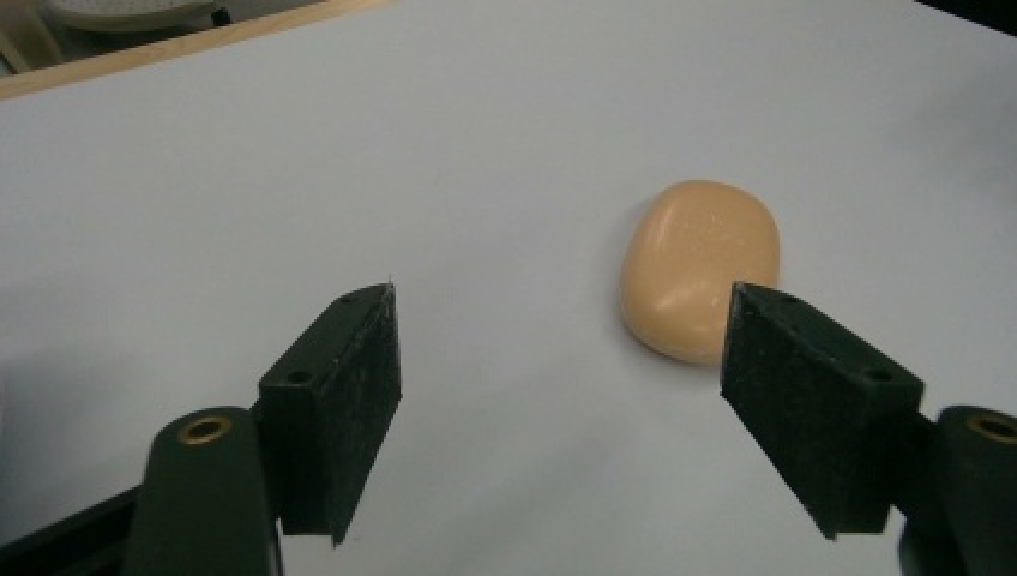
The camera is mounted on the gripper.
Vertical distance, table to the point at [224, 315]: 0 millimetres
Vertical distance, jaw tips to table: 76 millimetres
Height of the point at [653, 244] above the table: 22 millimetres
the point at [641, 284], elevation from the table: 18 millimetres
